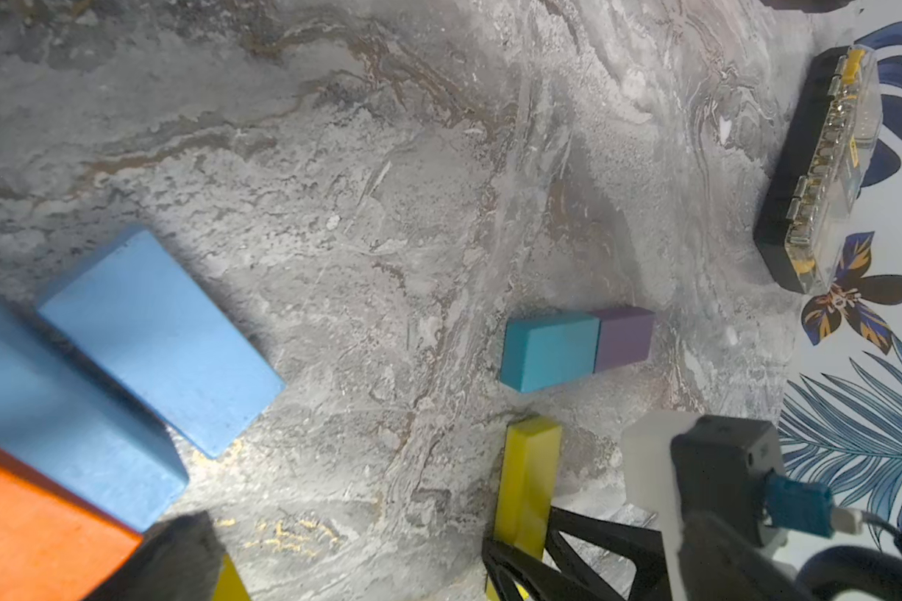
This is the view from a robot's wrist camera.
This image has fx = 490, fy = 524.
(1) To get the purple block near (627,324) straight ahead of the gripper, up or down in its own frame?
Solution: down
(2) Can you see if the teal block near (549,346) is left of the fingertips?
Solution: nope
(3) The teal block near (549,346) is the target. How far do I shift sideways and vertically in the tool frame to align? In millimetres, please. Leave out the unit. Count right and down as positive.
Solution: +49, +51
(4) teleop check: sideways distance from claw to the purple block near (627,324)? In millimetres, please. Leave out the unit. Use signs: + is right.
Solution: +103
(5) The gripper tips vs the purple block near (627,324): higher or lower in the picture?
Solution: lower
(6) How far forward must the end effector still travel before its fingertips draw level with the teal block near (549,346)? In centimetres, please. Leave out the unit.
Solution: 13.4
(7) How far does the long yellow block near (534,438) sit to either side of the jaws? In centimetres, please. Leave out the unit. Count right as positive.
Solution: +4.3
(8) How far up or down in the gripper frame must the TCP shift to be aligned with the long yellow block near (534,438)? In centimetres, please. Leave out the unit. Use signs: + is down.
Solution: +9.4
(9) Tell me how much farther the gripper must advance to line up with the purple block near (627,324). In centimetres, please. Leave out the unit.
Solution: 17.6
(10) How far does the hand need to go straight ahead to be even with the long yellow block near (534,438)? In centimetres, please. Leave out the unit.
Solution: 12.1
